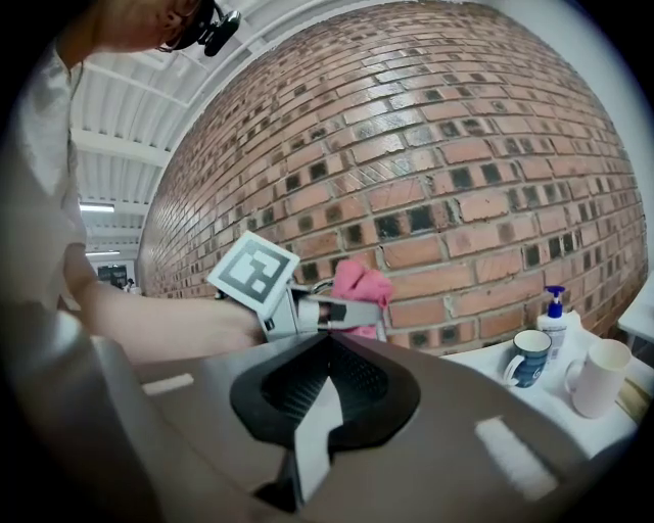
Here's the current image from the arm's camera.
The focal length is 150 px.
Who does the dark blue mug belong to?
The photo can't tell me who owns the mug.
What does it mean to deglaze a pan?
Adding liquid to loosen the browned bits.
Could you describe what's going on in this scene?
A person in a white top is reaching in beside a brick wall, with a gripper device bearing a square black-and-white marker holding something pink. On the right, two mugs and a pump bottle stand on a white surface. Part of another gripper fills the foreground.
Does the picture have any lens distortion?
Yes, strong fisheye distortion with dark corners.
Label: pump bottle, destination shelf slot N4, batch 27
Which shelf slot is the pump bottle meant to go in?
Slot N4
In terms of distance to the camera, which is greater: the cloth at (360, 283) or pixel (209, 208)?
pixel (209, 208)
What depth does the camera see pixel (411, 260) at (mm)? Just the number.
280
